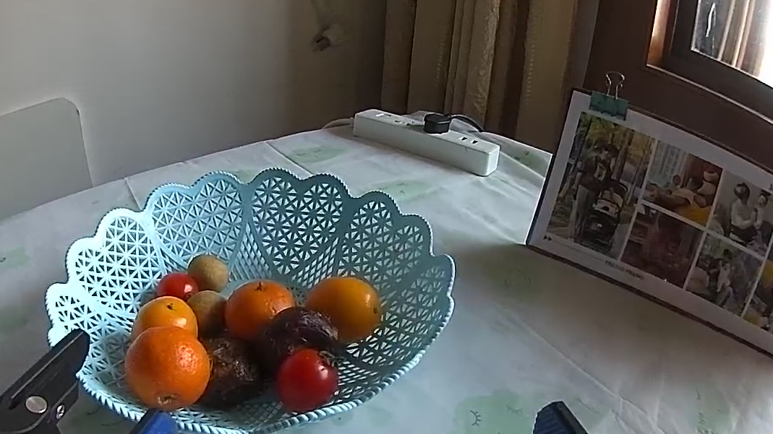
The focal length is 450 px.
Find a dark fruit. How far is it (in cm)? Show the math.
Pixel: (293, 328)
Endpoints: (256, 350), (329, 320)
Size in pixels = √((329 - 256)² + (350 - 320)²) = 79 px
Real size ≈ 3.9 cm
Distance = focal length · real size / size in pixels = 450 · 3.9 / 79 = 22.2 cm
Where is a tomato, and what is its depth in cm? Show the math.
Pixel: (306, 380)
Endpoints: (280, 400), (331, 362)
Size in pixels = √((331 - 280)² + (400 - 362)²) = 64 px
Real size ≈ 2.8 cm
Distance = focal length · real size / size in pixels = 450 · 2.8 / 64 = 19.7 cm
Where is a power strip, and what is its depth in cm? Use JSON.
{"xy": [458, 149], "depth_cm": 48.2}
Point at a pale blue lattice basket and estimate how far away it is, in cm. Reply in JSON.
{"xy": [285, 227], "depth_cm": 31.1}
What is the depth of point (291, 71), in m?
0.776
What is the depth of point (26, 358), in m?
0.217
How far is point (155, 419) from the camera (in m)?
0.096
